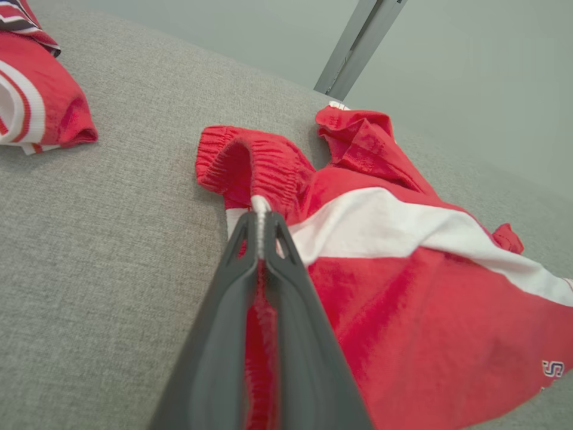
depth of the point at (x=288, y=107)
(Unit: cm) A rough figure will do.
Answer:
about 28 cm
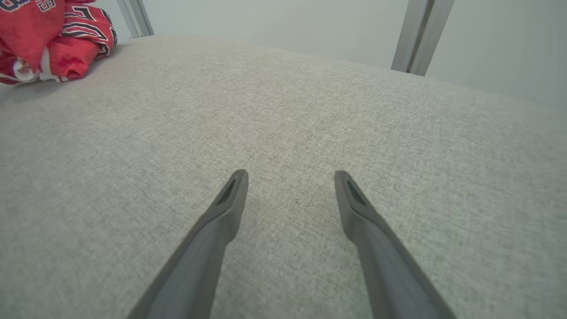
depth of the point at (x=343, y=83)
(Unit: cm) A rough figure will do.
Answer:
about 21 cm
